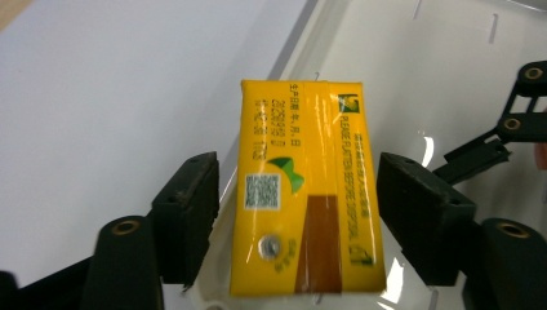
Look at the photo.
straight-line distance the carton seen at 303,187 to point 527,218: 7.4 inches
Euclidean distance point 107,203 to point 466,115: 10.5 inches
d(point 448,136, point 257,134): 6.8 inches
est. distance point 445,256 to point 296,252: 1.6 inches
